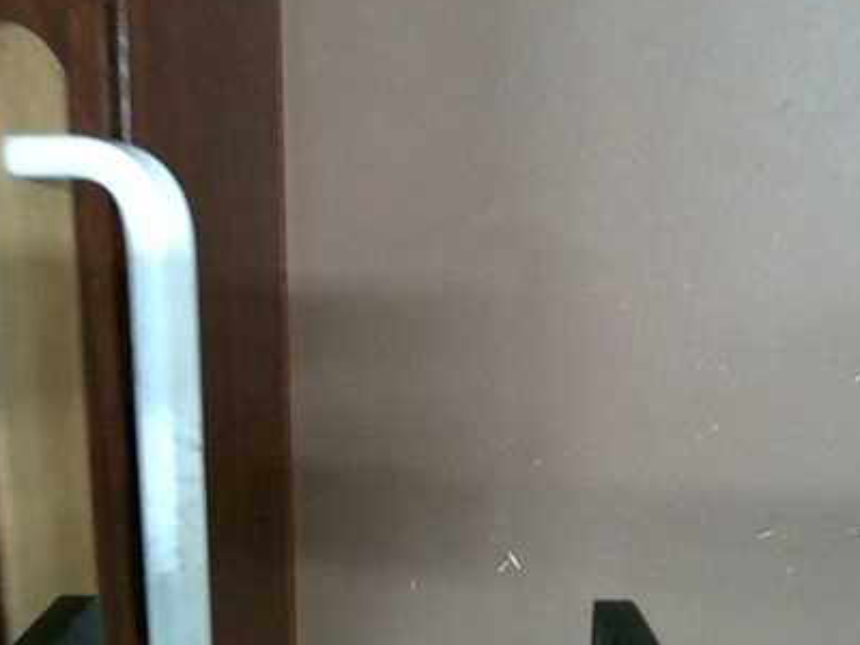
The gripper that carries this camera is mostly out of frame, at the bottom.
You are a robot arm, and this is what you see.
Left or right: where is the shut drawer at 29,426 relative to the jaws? Left.
